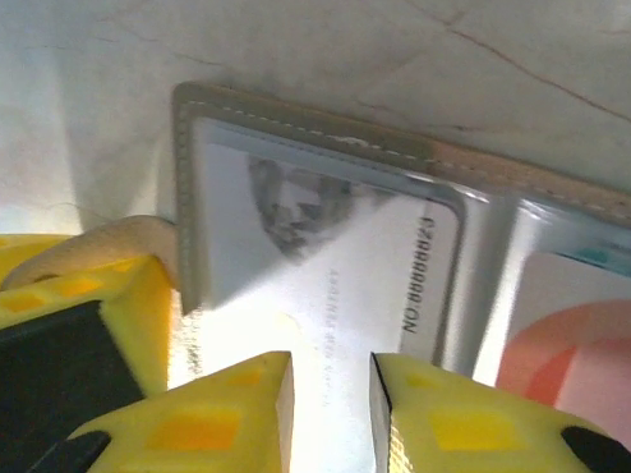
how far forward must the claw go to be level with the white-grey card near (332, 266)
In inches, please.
The white-grey card near (332, 266) is 0.7 inches ahead.
